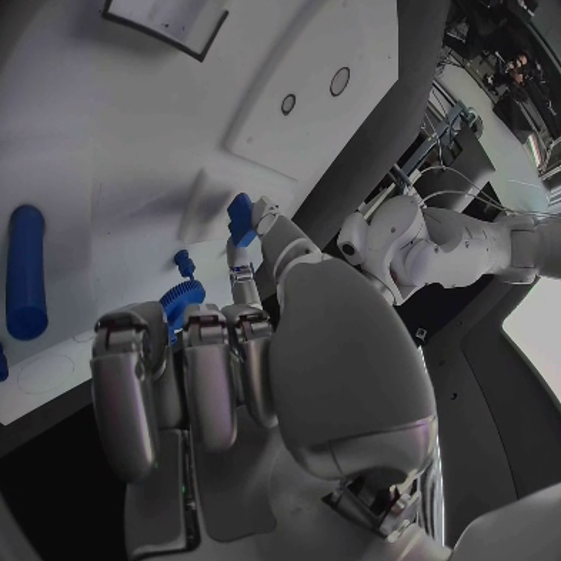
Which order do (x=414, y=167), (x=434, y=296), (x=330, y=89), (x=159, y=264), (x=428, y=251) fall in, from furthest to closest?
(x=434, y=296)
(x=414, y=167)
(x=428, y=251)
(x=159, y=264)
(x=330, y=89)

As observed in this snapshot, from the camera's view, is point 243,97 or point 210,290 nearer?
point 243,97

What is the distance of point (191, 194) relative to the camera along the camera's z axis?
0.382 ft

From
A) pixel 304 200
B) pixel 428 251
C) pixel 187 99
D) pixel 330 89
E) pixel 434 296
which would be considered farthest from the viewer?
pixel 434 296

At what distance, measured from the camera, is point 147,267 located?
130mm

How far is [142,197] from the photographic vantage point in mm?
88

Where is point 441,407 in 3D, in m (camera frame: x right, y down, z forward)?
(1.670, 1.055, 1.384)

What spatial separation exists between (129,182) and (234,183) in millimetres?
75

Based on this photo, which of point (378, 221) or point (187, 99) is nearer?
point (187, 99)

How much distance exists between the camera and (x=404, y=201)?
205 millimetres

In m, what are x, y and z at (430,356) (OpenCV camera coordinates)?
(2.182, 0.879, 2.191)

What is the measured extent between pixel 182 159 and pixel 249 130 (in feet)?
0.140

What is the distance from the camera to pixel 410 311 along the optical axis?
261.9 cm

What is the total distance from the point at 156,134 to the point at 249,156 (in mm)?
64

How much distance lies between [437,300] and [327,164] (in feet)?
10.516

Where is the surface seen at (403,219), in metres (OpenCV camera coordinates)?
(0.147, -0.060, 0.198)

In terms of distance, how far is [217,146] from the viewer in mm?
105

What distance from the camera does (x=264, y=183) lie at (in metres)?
0.160

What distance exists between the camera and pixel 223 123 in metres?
0.095

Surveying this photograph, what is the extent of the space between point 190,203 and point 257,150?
0.179 ft

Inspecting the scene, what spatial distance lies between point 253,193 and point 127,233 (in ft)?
0.329

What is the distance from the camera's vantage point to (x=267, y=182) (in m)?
0.162
